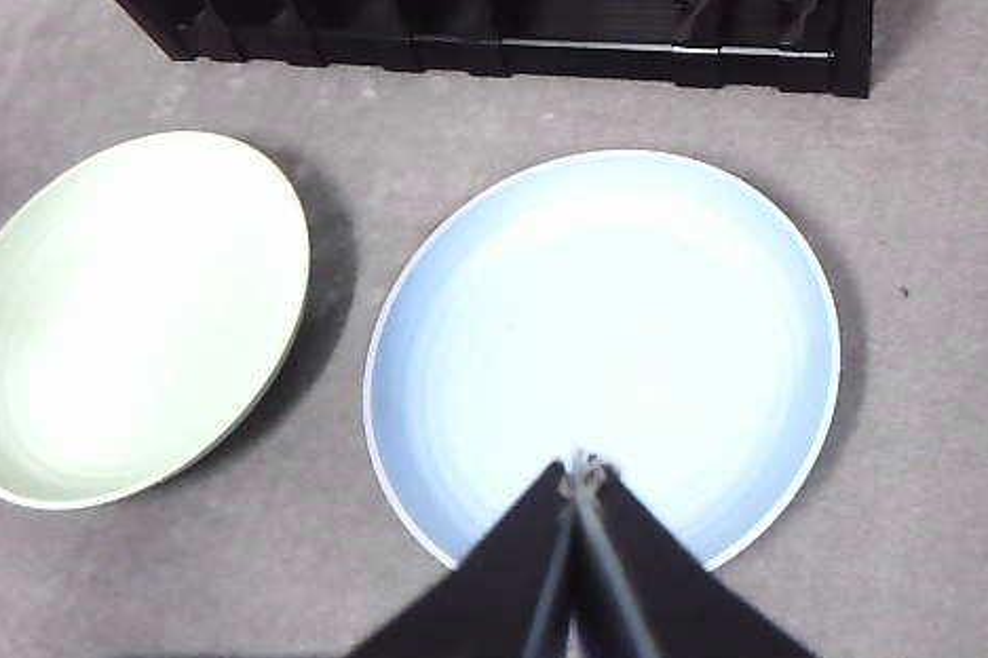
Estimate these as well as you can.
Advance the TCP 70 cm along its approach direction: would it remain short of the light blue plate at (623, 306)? no
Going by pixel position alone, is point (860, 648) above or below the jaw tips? below
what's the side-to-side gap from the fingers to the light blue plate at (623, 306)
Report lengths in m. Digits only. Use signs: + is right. 0.016
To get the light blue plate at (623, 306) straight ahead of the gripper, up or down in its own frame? down
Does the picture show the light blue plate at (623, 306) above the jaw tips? yes
